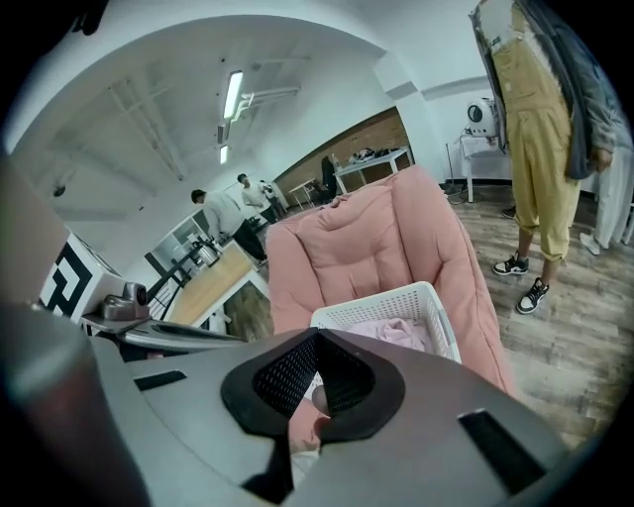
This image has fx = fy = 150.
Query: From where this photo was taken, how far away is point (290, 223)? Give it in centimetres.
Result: Around 57 centimeters
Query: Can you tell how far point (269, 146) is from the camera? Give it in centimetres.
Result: Around 377 centimeters
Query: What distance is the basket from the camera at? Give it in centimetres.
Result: Around 38 centimeters
